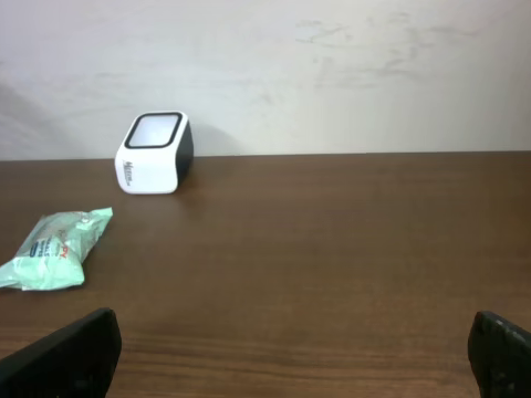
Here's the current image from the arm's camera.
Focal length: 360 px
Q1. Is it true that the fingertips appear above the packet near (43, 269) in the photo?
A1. no

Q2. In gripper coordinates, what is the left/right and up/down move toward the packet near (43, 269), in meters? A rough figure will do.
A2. left 0.24, down 0.13

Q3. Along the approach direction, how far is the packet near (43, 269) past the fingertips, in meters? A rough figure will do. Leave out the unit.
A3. 0.21

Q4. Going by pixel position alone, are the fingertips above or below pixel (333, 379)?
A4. above

